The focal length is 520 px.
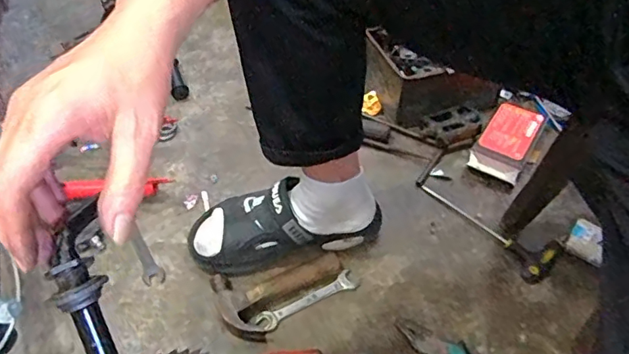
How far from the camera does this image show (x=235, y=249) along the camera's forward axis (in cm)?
70.0

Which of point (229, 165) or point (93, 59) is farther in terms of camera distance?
point (229, 165)

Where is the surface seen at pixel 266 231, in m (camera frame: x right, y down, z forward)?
(-0.065, 0.072, 0.691)

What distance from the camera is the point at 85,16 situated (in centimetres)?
124.0

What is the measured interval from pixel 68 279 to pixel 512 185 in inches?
27.77

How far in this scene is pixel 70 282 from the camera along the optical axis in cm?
29.2

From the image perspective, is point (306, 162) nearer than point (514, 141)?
Yes

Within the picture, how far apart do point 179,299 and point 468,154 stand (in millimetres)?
512

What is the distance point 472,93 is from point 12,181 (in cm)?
81.7

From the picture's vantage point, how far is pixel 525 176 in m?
0.837

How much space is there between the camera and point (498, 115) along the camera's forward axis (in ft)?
2.924

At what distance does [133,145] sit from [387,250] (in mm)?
530

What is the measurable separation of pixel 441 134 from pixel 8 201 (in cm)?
72.5

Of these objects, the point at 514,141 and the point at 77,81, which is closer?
the point at 77,81

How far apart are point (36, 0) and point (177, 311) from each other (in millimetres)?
985

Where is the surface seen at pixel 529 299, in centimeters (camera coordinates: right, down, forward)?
(28.3, 16.1, 71.9)

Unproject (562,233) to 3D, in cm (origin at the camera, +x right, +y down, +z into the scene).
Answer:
(35.2, 8.0, 77.2)

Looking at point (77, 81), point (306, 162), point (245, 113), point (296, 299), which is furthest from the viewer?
point (245, 113)

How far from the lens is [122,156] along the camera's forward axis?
11.04 inches

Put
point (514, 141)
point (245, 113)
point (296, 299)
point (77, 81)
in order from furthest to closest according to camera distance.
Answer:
point (245, 113), point (514, 141), point (296, 299), point (77, 81)

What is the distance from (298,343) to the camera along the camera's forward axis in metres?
0.674

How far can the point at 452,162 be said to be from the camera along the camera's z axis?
0.860 meters

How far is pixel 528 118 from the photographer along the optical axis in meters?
0.886
